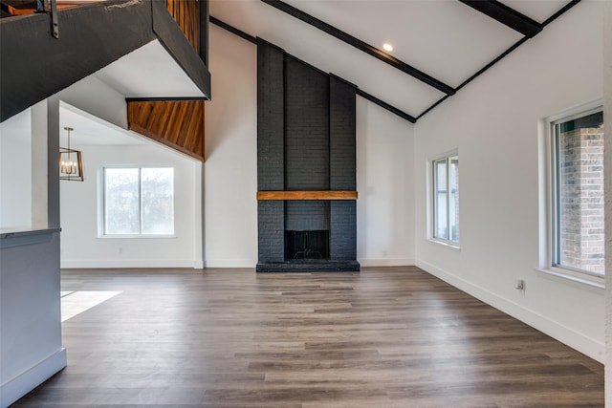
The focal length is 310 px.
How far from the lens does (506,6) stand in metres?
2.80

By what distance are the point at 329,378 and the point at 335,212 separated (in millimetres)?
3870

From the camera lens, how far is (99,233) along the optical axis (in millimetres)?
6070

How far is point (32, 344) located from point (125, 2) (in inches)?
88.5

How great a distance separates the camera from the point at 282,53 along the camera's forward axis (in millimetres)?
5793

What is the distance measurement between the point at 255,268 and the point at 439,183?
3611 mm

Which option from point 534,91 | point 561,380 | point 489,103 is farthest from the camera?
point 489,103

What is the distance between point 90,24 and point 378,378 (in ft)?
8.61

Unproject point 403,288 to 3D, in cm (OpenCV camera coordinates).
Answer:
(139, 120, 443)

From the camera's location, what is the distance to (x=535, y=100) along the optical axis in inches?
116

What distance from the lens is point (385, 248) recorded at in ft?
20.0

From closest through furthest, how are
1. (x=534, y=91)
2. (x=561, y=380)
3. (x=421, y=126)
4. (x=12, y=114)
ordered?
(x=12, y=114) → (x=561, y=380) → (x=534, y=91) → (x=421, y=126)

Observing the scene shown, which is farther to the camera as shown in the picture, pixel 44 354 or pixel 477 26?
pixel 477 26

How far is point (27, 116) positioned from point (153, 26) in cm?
113

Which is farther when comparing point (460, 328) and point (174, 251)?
point (174, 251)

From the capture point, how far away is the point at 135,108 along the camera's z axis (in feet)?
11.1

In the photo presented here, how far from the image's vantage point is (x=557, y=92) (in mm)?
2670

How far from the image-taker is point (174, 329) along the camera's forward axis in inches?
119

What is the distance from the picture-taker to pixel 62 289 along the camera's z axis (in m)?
4.45

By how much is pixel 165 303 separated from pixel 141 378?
174cm

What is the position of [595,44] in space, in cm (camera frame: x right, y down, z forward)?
(213, -118, 228)

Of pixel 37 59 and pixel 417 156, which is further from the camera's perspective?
pixel 417 156

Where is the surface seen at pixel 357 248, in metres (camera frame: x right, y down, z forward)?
(1.00, 0.87, 6.02)
